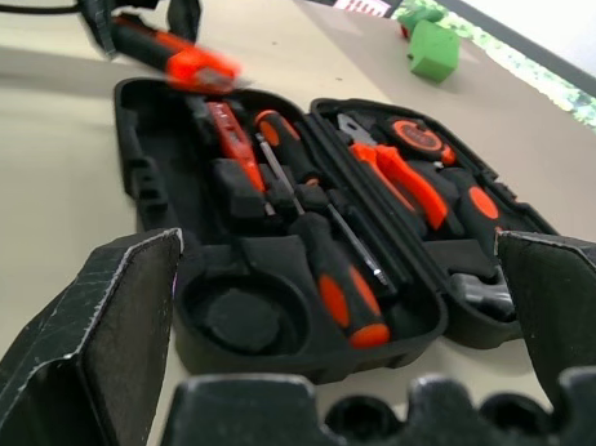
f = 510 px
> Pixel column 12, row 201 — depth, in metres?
Roughly 0.26 metres.
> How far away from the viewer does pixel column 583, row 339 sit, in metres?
About 0.07 metres from the camera.
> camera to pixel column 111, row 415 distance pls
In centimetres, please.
About 6 centimetres from the camera.
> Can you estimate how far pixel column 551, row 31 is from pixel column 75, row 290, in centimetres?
Best guess: 100 centimetres.
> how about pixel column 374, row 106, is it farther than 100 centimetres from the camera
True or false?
False
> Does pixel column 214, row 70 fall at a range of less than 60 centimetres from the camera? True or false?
True
